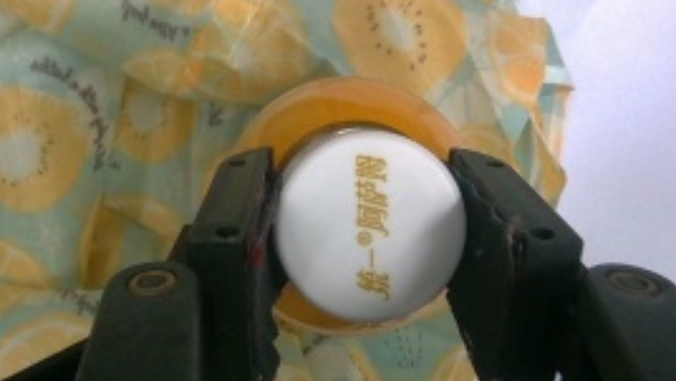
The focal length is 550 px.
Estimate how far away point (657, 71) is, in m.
0.265
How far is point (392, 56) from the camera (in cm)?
18.9
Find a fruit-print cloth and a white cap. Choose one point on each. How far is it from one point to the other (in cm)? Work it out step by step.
Fruit-print cloth: at (71, 18), depth ≈ 17.7 cm
White cap: at (372, 215), depth ≈ 9.3 cm
Offset across the image ≈ 10.5 cm
Depth offset = 17.7 - 9.3 = 8.4 cm
Distance = √(offset across the image² + depth offset²) = √(10.5² + 8.4²) = 13.4 cm
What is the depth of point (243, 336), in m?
0.078
